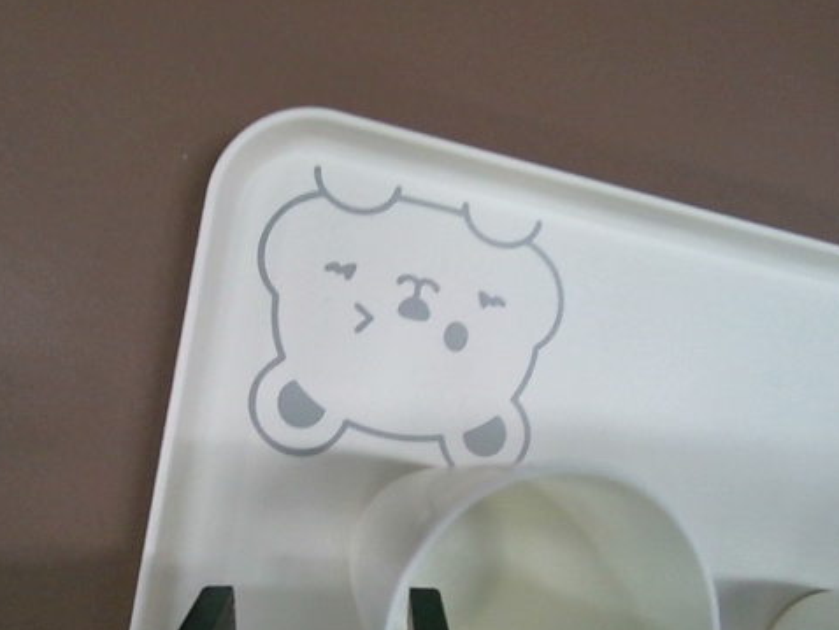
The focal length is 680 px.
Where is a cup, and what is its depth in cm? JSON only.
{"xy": [573, 581], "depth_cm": 21.2}
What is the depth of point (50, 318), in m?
0.20
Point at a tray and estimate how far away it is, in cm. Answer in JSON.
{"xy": [720, 358], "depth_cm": 24.4}
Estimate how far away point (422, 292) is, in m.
0.22
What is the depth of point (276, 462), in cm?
20.9
